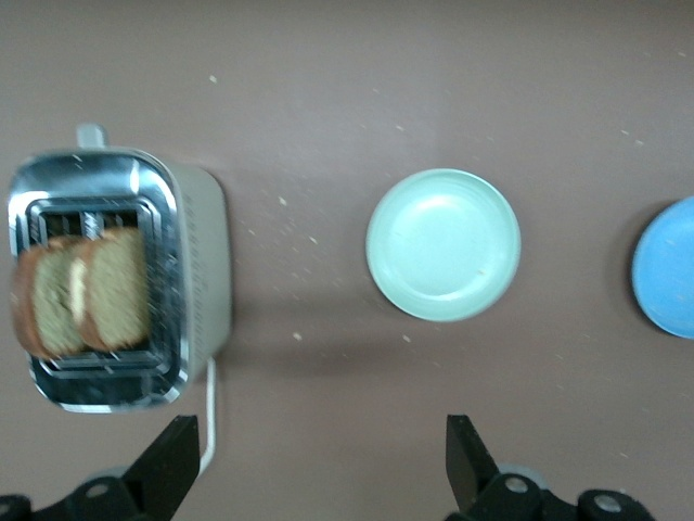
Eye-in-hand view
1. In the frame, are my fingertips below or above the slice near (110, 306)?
The fingertips appear below the slice near (110, 306) in the frame.
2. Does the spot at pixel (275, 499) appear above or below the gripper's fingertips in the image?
In the image, the spot at pixel (275, 499) is below the gripper's fingertips.
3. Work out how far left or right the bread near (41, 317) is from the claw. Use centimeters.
Seen from the wrist camera, the bread near (41, 317) is offset from the fingertips by 25.2 cm left.
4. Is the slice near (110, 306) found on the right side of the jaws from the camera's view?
no
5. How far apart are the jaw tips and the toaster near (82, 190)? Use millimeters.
Distance from the claw tips to the toaster near (82, 190) is estimated at 336 mm.
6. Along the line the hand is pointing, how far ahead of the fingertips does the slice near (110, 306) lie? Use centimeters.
Along the tool axis, the slice near (110, 306) sits beyond the tool tip by 20.4 cm.
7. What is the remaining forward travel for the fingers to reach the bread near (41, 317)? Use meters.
The fingertips would draw level with the bread near (41, 317) after a forward move of 0.190 m.
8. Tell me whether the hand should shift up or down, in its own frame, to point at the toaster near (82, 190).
In the gripper's frame, the vertical direction toward the toaster near (82, 190) is up.
